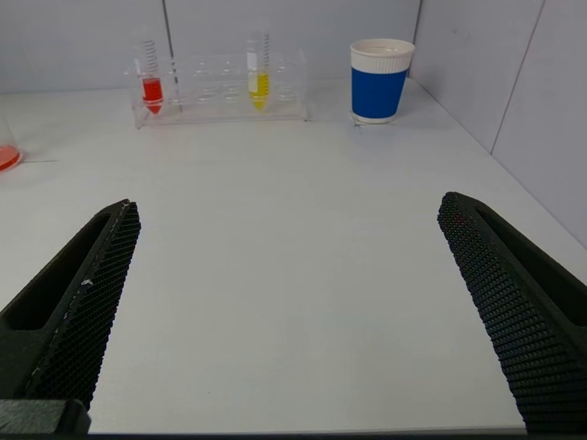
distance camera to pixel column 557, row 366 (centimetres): 7.8
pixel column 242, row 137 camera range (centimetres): 50.6
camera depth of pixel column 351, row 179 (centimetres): 42.4
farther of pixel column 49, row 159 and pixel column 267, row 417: pixel column 49, row 159
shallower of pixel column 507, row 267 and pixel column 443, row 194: pixel column 507, row 267
